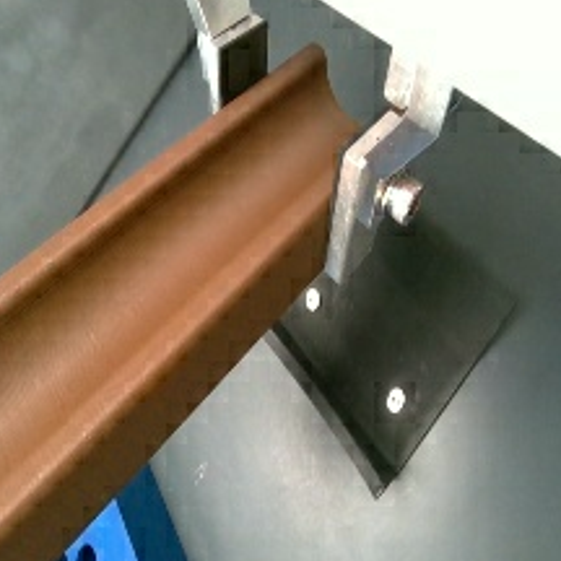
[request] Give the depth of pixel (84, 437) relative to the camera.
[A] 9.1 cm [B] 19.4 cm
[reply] A
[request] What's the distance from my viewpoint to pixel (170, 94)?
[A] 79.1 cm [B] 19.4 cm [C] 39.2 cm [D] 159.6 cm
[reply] C
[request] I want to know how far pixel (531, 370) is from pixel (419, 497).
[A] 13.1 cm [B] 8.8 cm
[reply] B
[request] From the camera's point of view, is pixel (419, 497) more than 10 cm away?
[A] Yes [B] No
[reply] A
